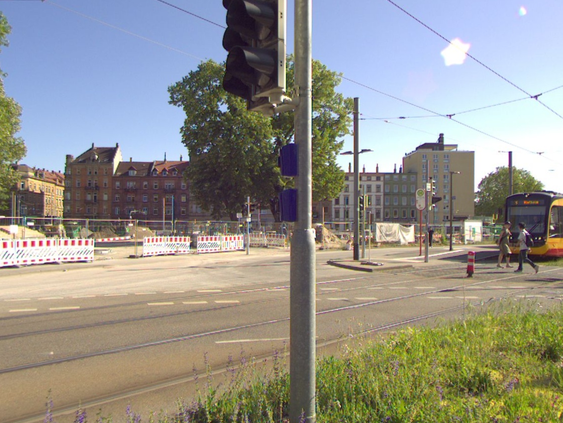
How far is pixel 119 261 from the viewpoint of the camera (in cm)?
2163

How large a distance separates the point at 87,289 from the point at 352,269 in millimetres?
9504

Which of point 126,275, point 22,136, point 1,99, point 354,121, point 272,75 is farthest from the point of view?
point 22,136

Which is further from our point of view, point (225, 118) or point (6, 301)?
point (225, 118)

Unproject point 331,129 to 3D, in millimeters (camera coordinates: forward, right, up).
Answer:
(56609, 5534, 8919)

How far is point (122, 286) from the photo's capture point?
11.4m

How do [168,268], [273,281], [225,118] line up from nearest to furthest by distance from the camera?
[273,281], [168,268], [225,118]

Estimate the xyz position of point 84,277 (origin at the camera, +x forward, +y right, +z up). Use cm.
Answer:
(1384, -581, -186)

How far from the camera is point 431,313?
863 centimetres

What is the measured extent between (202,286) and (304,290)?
7.96ft

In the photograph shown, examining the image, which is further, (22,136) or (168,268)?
(22,136)

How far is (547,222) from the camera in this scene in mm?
26115

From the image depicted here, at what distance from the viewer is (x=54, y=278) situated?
13.4 m

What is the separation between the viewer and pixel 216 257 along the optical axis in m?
24.1

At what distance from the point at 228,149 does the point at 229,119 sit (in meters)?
2.88

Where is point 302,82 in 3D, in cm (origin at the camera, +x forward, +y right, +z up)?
(307, 12, 77)

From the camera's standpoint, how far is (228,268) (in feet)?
56.9

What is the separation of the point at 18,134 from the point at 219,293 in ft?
116

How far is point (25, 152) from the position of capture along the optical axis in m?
41.9

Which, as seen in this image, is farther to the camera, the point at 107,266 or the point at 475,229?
the point at 475,229

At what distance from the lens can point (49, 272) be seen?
15.8m

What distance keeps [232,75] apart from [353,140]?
810 inches

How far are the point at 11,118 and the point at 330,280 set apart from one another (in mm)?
34297
